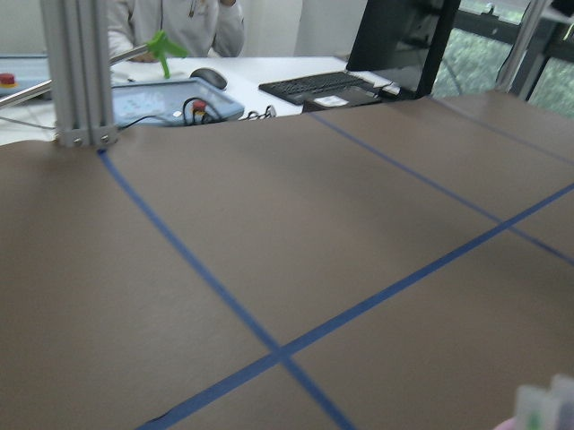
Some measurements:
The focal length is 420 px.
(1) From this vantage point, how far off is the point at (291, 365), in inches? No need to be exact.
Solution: 12 inches
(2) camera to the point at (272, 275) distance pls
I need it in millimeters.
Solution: 392 millimeters
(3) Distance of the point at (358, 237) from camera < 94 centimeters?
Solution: yes
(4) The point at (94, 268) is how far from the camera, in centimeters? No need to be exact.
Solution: 36 centimeters
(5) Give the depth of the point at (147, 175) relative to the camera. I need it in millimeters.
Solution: 498 millimeters
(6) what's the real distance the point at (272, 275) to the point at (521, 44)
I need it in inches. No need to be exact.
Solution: 45 inches
